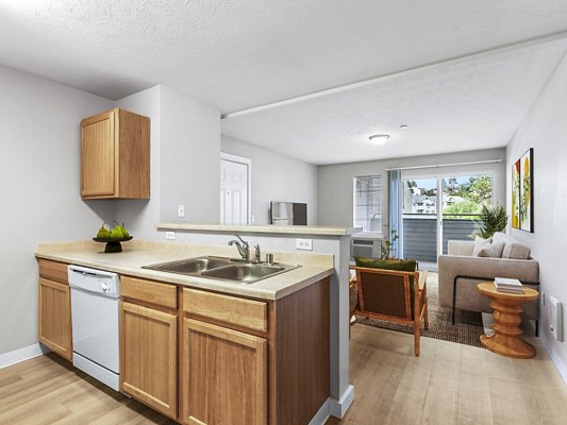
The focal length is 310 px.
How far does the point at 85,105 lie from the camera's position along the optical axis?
2.98m

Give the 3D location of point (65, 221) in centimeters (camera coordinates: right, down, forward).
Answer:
(-198, 8, 282)

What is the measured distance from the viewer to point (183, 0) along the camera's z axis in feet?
5.69

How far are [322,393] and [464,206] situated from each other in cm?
536

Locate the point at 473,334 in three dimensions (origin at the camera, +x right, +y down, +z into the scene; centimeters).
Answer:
(189, 120, 298)

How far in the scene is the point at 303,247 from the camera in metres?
1.94

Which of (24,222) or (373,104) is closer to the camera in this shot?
(24,222)

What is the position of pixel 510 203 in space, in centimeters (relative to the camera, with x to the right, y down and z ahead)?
(360, -14, 476)

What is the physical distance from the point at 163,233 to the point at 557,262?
128 inches

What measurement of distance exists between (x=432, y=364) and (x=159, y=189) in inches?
108

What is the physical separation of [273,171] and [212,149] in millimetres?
2541

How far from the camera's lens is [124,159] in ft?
8.64

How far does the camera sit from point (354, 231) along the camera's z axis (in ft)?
6.42

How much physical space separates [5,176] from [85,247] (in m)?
0.84

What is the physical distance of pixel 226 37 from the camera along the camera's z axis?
210cm

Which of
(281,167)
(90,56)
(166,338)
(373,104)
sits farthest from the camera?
(281,167)

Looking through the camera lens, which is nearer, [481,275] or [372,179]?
[481,275]

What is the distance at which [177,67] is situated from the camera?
2521 millimetres

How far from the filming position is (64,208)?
9.26ft

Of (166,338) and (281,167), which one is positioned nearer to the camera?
(166,338)

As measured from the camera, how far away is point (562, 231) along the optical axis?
2223mm

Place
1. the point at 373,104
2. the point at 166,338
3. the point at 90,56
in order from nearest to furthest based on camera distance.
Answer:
the point at 166,338 < the point at 90,56 < the point at 373,104

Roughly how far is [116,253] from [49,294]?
0.58 meters
